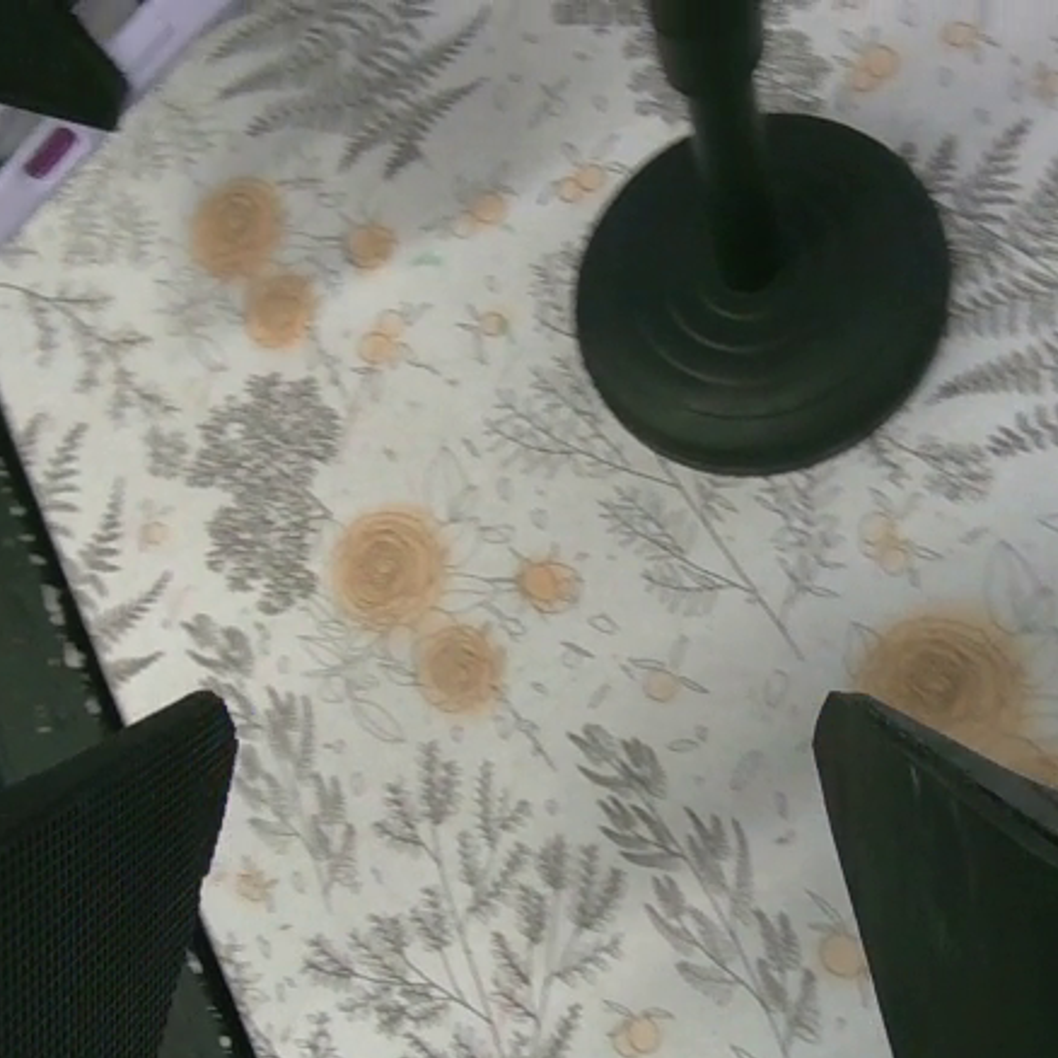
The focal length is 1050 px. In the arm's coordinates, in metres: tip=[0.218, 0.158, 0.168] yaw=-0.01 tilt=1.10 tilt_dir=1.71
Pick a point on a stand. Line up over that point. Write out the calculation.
Stand: at (766, 278)
Where the gripper would land: (694, 765)
Offset right in the picture: about 0.030 m
Offset up in the picture: about 0.135 m
Picture right, in the arm's axes = (cos(yaw), sin(yaw)) = (cos(-0.01), sin(-0.01)) = (1.000, -0.010)
Picture up, in the arm's axes = (-sin(yaw), cos(yaw)) = (0.010, 1.000)
Move = offset right * picture right + offset up * picture up = 0.030 * (1.000, -0.010) + 0.135 * (0.010, 1.000) = (0.031, 0.135) m
Goal = tip + move = (0.218, 0.158) + (0.031, 0.135) = (0.249, 0.293) m
Distance to move = sqrt(0.031^2 + 0.135^2) = 0.139 m
Lined up already (within 0.02 m)? 0.139 >= 0.02, so no
